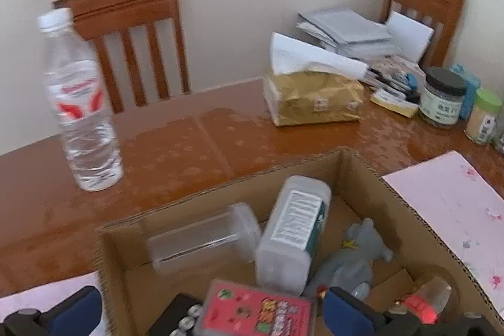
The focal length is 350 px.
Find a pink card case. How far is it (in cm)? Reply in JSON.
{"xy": [257, 319], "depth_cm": 25.1}
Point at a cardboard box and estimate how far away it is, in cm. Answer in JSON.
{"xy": [109, 268], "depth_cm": 26.7}
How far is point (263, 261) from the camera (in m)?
0.262
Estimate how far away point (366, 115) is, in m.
0.490
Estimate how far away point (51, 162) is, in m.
0.473
